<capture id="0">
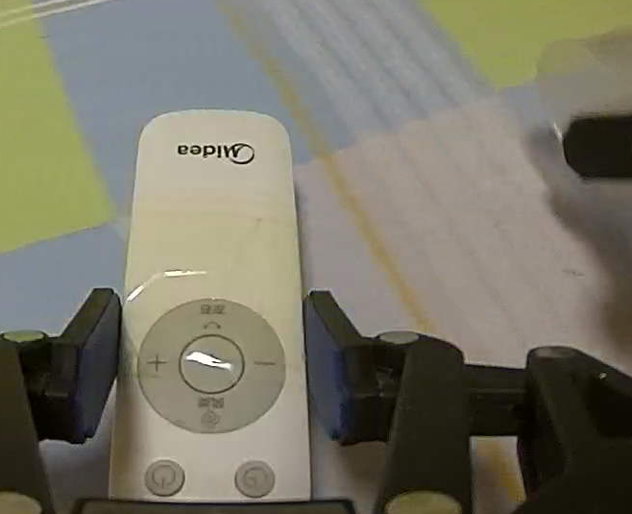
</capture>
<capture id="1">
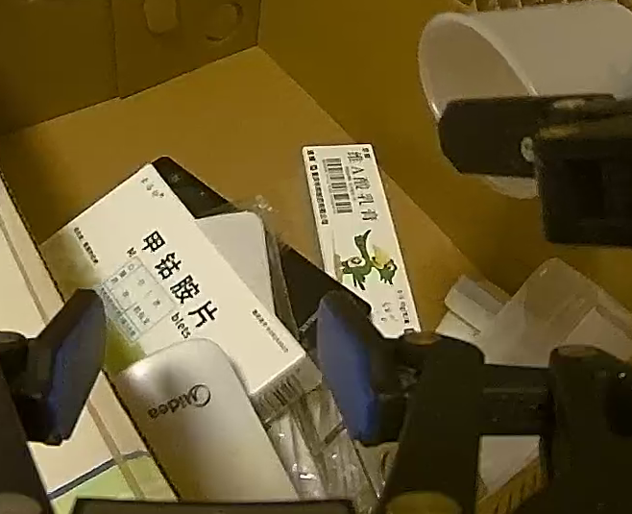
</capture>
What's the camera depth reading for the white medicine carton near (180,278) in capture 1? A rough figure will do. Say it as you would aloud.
twenty-seven centimetres

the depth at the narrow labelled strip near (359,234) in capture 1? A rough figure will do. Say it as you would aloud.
thirty-five centimetres

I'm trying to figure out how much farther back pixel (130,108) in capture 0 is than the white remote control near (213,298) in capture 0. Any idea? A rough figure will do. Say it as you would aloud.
seven centimetres

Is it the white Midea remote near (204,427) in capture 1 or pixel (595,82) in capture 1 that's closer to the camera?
pixel (595,82) in capture 1

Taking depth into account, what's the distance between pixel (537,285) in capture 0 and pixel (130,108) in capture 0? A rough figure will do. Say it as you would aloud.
fourteen centimetres

